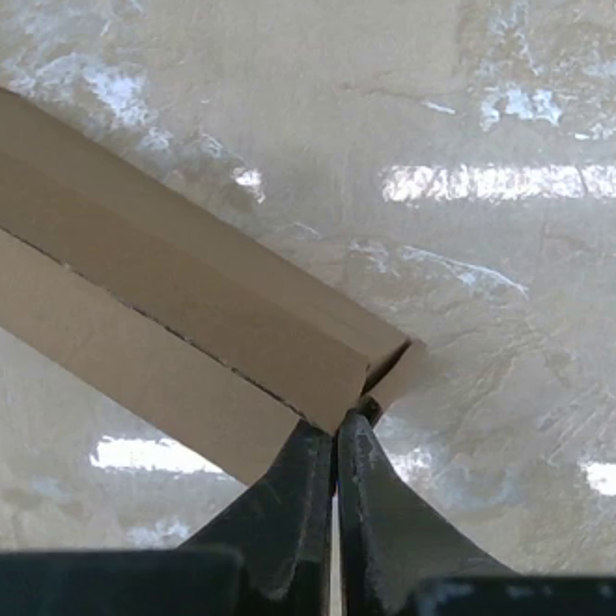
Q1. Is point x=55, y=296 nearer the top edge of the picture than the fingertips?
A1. yes

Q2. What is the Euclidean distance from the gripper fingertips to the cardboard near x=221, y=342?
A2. 30 mm

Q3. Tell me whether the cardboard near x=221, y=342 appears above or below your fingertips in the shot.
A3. above

